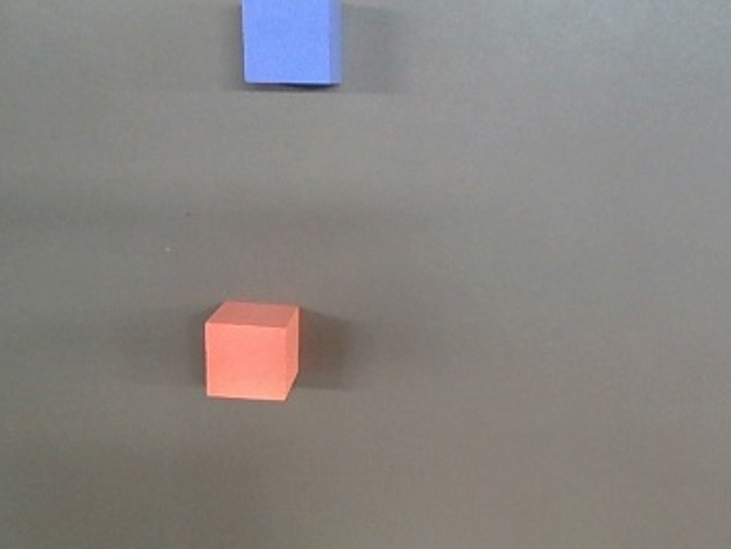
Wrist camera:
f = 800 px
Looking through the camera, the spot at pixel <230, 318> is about 639 millimetres away.
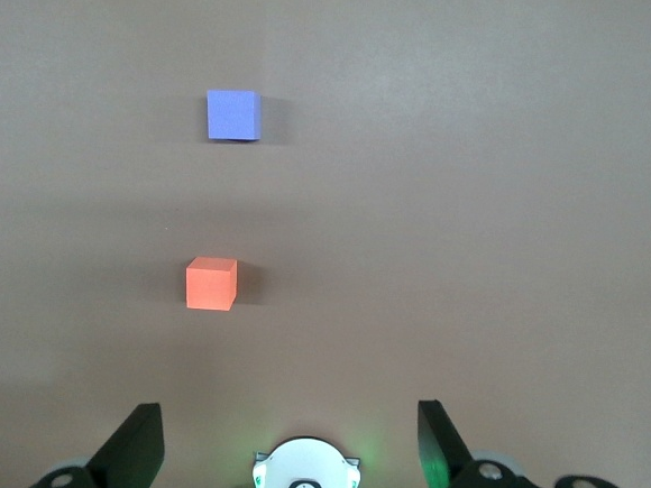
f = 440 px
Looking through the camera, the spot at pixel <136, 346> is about 706 millimetres away.
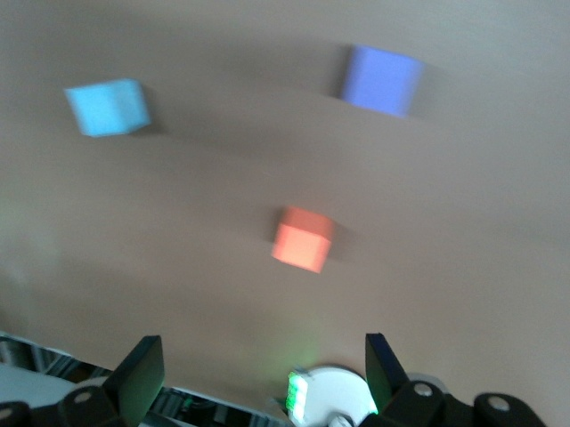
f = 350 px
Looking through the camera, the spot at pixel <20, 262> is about 717 millimetres away.
